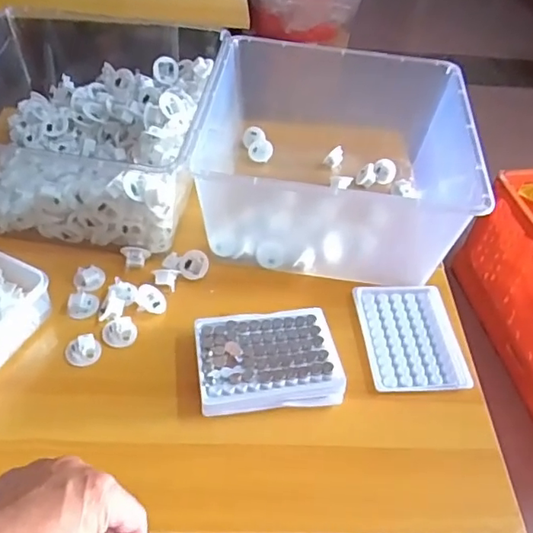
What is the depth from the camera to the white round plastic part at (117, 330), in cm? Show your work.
Edges: (101, 332), (137, 332)
True size across the line of sight ≈ 3.7 cm
Size in the image = 137 - 101 = 36 px
Focal length ≈ 550 px
Distance = focal length × true size / size in the image = 550 × 3.7 / 36 = 56.5 cm
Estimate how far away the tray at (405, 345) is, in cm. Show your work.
Edges: (353, 289), (473, 386)
True size across the line of sight ≈ 16.4 cm
Size in the image = √((473 - 353)² + (386 - 289)²) = 154 px
Distance = focal length × true size / size in the image = 550 × 16.4 / 154 = 58.6 cm
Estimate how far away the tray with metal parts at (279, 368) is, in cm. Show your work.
Edges: (197, 369), (339, 356)
True size across the line of sight ≈ 13.7 cm
Size in the image = √((339 - 197)² + (369 - 356)²) = 143 px
Distance = focal length × true size / size in the image = 550 × 13.7 / 143 = 52.7 cm
